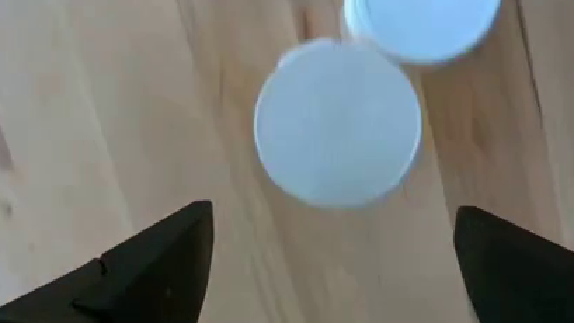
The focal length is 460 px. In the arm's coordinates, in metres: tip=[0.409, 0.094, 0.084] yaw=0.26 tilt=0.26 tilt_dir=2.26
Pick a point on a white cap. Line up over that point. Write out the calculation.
White cap: at (337, 122)
Going straight down, the gripper lands at: (344, 214)
Offset right in the image ≈ -0.003 m
Offset up in the image ≈ 0.025 m
Image right, in the arm's axes = (cos(yaw), sin(yaw)) = (cos(0.26), sin(0.26)) = (0.966, 0.257)
Image up, in the arm's axes = (-sin(yaw), cos(yaw)) = (-0.257, 0.966)
Move = offset right × image right + offset up × image up = -0.003 × (0.966, 0.257) + 0.025 × (-0.257, 0.966) = (-0.009, 0.023) m
Target = tip + move = (0.409, 0.094) + (-0.009, 0.023) = (0.400, 0.117) m
Distance to move = √((-0.009)² + 0.023²) = 0.025 m
Lined up to begin with (within 0.02 m)? 0.025 ≥ 0.02, so no
